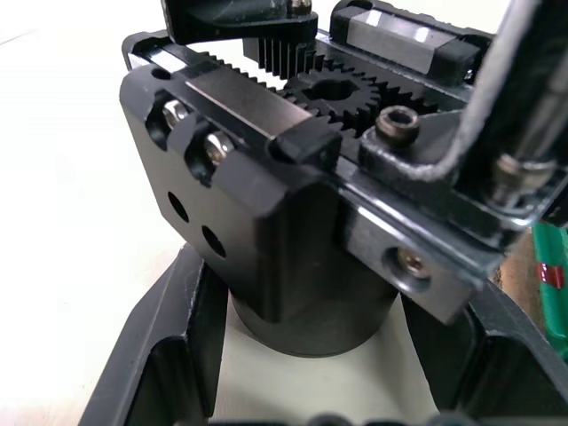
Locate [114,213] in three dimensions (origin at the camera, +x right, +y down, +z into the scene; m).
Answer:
(-0.056, 0.001, 0.115)

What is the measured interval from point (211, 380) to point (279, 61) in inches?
2.72

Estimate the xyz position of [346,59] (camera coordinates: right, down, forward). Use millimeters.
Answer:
(13, -32, 73)

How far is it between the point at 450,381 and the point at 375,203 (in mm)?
42

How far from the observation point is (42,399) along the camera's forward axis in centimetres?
7.8

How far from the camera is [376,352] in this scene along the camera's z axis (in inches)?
3.50

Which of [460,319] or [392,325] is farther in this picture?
[392,325]

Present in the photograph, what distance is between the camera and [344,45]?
0.077 metres

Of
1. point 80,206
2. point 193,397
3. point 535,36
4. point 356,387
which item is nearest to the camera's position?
point 535,36

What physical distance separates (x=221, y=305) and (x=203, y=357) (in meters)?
0.013

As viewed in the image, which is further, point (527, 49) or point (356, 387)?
point (356, 387)

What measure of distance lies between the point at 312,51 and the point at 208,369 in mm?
68

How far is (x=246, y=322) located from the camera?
0.277 ft

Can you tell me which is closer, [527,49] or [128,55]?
[527,49]

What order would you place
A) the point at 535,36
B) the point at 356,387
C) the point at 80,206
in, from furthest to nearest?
the point at 80,206, the point at 356,387, the point at 535,36

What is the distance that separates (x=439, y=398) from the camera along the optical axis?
7.0 cm

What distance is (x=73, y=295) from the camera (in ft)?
0.312

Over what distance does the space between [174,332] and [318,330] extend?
32 mm

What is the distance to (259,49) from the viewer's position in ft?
0.264

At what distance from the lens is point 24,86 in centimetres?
17.3

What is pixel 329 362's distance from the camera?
8.7cm

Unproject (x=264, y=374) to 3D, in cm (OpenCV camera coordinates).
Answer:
(-0.5, 3.9, 8.4)
